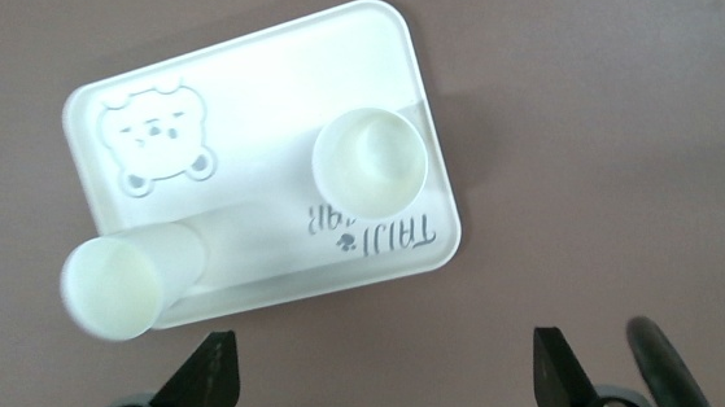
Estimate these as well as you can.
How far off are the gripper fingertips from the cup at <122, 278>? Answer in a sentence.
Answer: Measured at the fingertips, my distance to the cup at <122, 278> is 286 millimetres.
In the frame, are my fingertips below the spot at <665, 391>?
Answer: No.
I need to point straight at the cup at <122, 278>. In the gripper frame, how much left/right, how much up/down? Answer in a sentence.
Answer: Aligning the claw with the cup at <122, 278> in the gripper's frame takes 202 millimetres left and 53 millimetres down.
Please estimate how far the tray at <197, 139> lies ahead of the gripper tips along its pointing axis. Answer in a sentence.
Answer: Moving straight along its axis, the tool tip reaches the level of the tray after 271 millimetres.
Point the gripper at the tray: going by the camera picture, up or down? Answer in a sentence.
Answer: For the jaws to point directly at the tray, the camera frame direction is up.
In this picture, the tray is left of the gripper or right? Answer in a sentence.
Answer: To reach the tray, the hand has to go left.
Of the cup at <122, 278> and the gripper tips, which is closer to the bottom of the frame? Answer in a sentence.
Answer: The gripper tips are closer to the bottom edge than the cup at <122, 278>.
